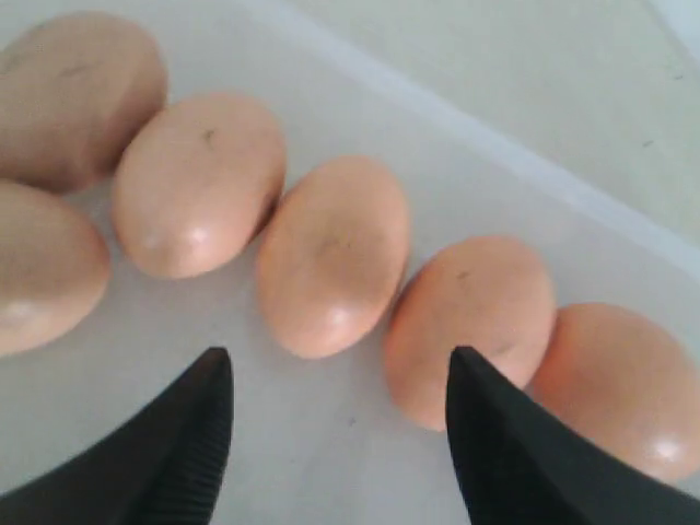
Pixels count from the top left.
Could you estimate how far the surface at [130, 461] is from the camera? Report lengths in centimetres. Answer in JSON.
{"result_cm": 7.4}
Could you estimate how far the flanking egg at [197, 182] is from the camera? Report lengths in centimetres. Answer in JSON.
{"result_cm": 13.9}
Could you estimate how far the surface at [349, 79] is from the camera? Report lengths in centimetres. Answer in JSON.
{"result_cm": 21.2}
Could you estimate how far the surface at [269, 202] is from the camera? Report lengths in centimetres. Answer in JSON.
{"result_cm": 15.2}
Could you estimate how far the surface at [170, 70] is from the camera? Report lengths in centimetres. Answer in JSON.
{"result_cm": 19.7}
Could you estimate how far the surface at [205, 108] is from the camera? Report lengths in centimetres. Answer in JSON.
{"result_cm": 14.3}
